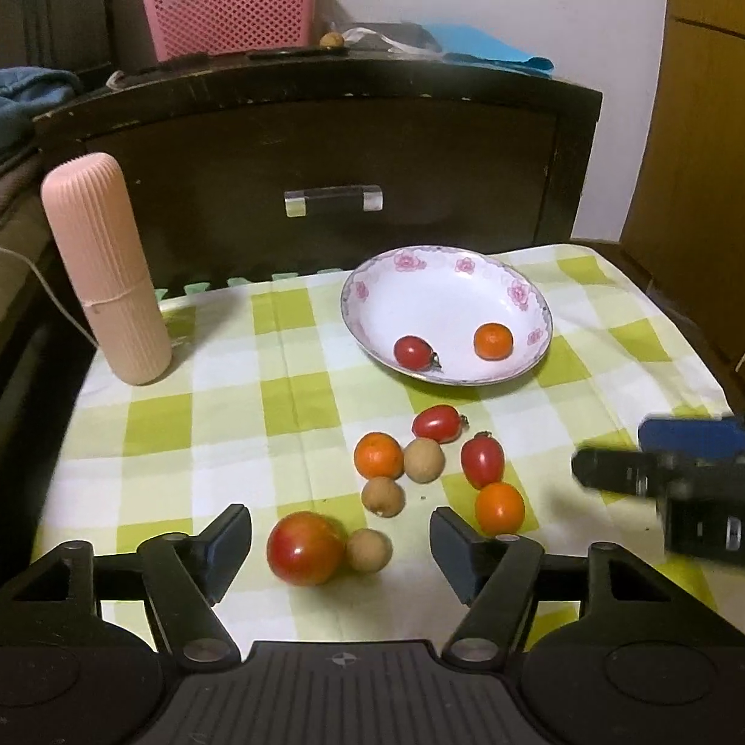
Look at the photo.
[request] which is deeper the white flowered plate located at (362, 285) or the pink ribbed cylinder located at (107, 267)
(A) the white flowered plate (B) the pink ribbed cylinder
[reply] A
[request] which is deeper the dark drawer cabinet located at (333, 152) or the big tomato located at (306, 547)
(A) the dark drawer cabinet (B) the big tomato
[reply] A
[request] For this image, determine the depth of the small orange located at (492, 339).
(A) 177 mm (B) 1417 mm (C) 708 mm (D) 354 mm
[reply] D
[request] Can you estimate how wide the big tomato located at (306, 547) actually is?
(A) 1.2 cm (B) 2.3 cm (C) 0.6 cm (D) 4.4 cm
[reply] D
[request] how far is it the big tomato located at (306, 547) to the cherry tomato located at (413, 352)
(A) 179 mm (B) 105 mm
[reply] A
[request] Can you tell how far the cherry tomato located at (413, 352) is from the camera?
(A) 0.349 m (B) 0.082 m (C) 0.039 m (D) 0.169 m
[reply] A
